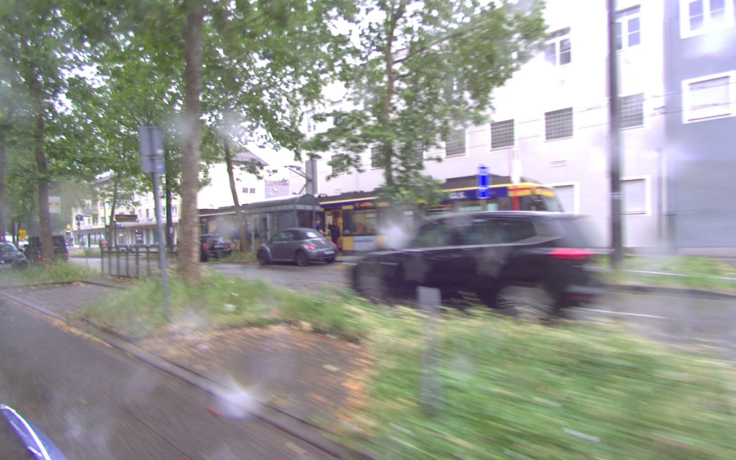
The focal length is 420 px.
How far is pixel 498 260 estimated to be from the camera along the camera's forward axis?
606cm

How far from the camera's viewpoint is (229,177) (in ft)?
184

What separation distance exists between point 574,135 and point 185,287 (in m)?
20.1

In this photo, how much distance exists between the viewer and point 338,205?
20664 millimetres

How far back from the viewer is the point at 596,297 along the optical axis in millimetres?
5328

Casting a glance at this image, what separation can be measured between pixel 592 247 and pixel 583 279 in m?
0.43

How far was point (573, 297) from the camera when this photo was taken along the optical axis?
216 inches

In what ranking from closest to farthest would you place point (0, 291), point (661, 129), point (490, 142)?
point (0, 291) < point (661, 129) < point (490, 142)

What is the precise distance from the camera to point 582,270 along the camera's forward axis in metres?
5.43

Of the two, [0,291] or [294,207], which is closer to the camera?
[0,291]

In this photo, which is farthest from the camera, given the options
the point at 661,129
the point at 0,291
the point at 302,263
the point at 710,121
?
the point at 661,129

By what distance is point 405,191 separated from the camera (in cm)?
1222

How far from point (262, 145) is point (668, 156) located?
66.5 ft

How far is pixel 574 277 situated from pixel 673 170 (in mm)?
16811

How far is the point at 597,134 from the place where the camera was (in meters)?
20.2

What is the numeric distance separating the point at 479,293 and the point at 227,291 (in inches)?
166

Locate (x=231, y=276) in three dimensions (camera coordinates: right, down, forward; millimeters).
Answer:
(-2435, 810, 7425)

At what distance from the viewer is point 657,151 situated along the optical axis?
61.1 ft

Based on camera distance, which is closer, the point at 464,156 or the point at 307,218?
the point at 307,218

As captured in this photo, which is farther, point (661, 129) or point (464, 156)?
point (464, 156)

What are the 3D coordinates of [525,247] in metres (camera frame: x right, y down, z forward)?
(2.21, 0.24, 5.86)

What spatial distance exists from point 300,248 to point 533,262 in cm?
1170

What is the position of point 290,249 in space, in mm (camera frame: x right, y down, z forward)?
(-3073, 728, 16567)
